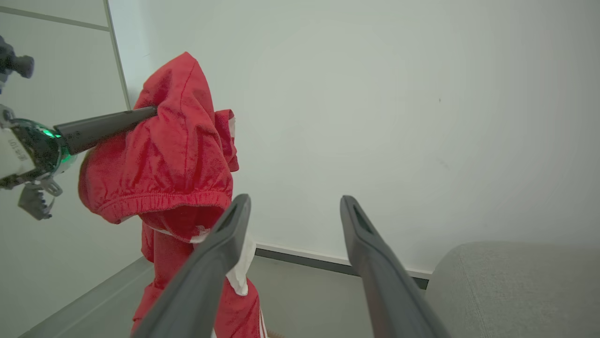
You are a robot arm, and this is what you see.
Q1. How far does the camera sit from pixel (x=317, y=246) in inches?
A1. About 33.4 inches.

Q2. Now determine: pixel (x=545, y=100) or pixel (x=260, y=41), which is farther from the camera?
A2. Pixel (x=260, y=41).

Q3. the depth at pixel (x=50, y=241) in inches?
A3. About 24.7 inches.

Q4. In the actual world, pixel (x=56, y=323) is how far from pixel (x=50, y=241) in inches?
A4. About 10.4 inches.

